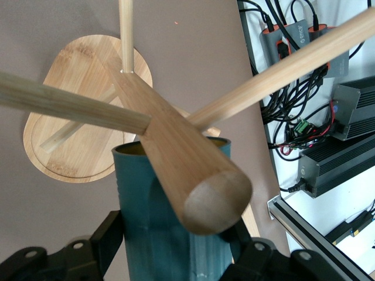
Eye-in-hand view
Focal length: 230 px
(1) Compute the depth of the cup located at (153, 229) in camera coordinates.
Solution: 10.7 cm.
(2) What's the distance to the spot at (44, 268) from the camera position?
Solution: 10.3 cm.
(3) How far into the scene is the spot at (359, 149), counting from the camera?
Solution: 54.3 cm.
